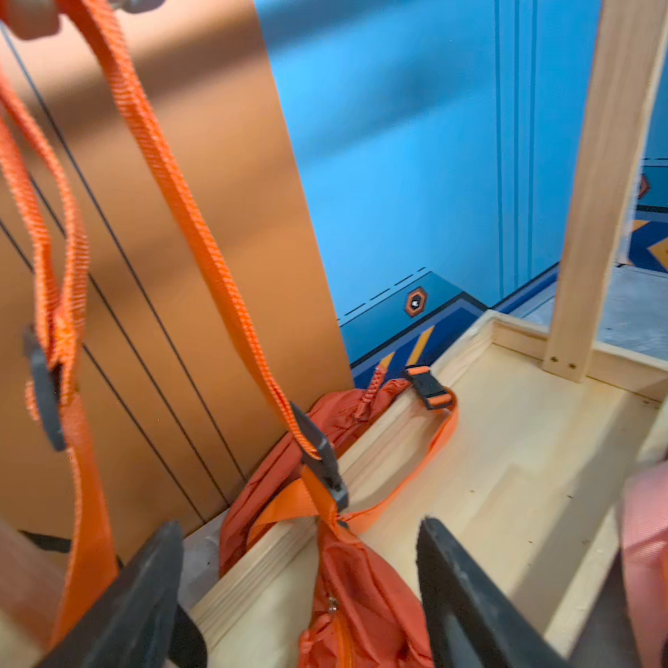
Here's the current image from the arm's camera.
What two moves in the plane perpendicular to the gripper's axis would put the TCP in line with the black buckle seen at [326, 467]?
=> It's 1.4 centimetres right and 7.3 centimetres down in the gripper's frame.
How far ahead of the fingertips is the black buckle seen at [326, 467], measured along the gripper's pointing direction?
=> 9.2 centimetres from the fingertips.
